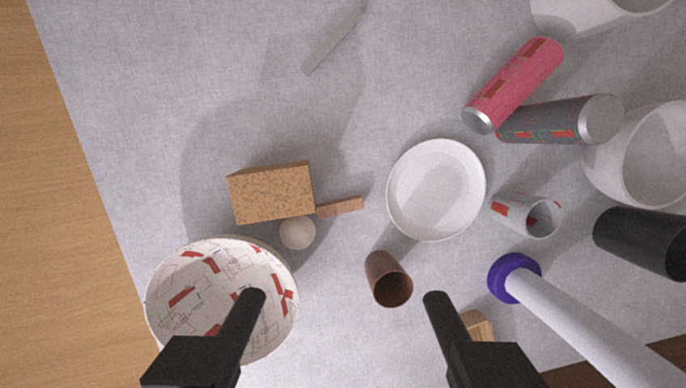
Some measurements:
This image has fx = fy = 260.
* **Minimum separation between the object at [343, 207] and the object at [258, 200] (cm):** 0.8
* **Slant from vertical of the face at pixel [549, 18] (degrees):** 4
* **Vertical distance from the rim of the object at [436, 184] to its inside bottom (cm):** 1.0
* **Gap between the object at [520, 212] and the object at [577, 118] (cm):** 7.1
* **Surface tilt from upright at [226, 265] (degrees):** 90
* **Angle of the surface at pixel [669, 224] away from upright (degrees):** 2
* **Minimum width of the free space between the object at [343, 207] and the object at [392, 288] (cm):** 7.6
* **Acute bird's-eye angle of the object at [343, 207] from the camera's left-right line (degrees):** 11
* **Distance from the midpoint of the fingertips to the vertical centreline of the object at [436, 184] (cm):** 17.5
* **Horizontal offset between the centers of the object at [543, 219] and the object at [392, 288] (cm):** 22.3
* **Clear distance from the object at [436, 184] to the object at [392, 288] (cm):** 3.9
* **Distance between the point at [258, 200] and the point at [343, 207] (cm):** 12.1
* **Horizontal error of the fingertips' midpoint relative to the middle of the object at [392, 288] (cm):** 15.3
